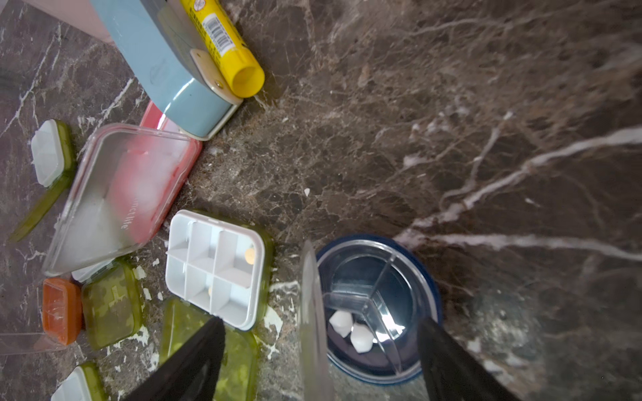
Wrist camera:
> If you set aside whichever of the orange pillbox @ <60, 309> and the round dark-blue pillbox @ <379, 309> is farther from the camera, is the orange pillbox @ <60, 309> what remains?
Options: yes | no
no
> Is the sign of range_to(the orange pillbox @ <60, 309>) minus range_to(the round dark-blue pillbox @ <379, 309>) positive or negative?
Options: positive | negative
positive
> Starting your eye at the orange pillbox @ <60, 309> in the image and moving it to the round dark-blue pillbox @ <379, 309>, does your gaze move right or left?
Options: left | right
right
> Turn this photo upside down. Is the gripper then to the right or left of the orange pillbox @ <60, 309>?
Options: left | right
left
